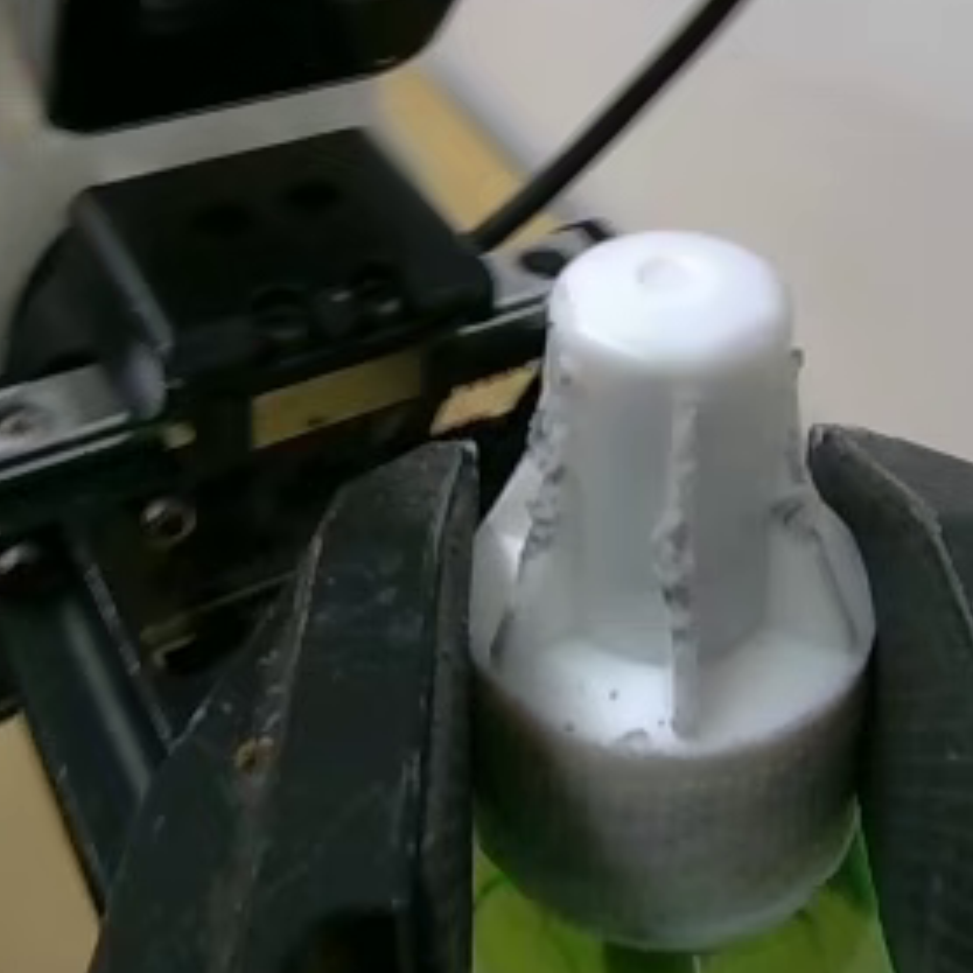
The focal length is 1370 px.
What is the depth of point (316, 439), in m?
0.15
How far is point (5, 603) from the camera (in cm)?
13.6
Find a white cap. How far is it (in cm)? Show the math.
Location: (666, 593)
Edges: (672, 236), (672, 946)
Apparent span = 946 - 236 = 710 px
Physical span ≈ 4.4 cm
Depth = focal length × physical span / apparent span = 1370 × 4.4 / 710 = 8.5 cm
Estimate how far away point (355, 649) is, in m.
0.07
